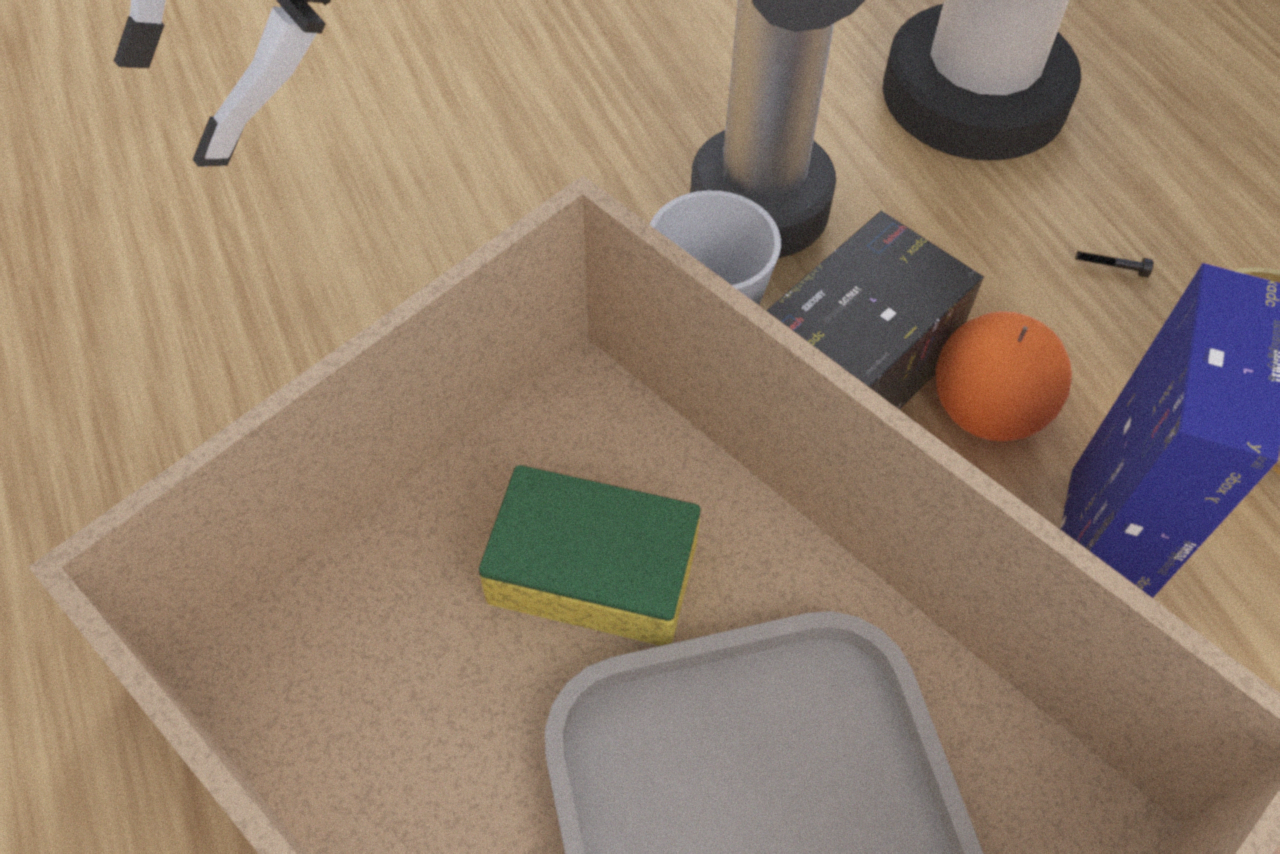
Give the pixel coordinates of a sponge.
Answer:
[591,554]

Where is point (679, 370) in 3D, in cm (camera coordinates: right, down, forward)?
(2.1, -2.9, 60.7)

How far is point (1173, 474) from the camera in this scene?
18.05 inches

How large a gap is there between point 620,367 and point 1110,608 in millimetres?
295

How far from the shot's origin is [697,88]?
30.83 inches

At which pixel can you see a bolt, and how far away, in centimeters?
(1118, 262), 69.4 centimeters

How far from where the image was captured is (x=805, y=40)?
1.927ft

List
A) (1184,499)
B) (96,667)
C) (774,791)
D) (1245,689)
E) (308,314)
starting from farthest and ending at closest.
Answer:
(308,314)
(96,667)
(774,791)
(1184,499)
(1245,689)

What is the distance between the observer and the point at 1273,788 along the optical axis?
1.390 feet

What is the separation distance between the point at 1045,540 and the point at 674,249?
211mm

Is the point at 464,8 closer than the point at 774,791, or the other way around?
the point at 774,791

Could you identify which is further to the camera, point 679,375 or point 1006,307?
point 1006,307

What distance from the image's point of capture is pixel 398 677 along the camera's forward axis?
556 millimetres

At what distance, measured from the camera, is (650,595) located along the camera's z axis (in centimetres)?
53.9

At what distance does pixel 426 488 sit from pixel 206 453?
0.476 feet

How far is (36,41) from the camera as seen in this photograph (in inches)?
31.57

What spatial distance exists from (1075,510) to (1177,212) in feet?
0.84

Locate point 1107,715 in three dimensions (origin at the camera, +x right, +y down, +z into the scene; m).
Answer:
(0.205, 0.126, 0.512)

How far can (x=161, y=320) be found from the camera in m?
0.67
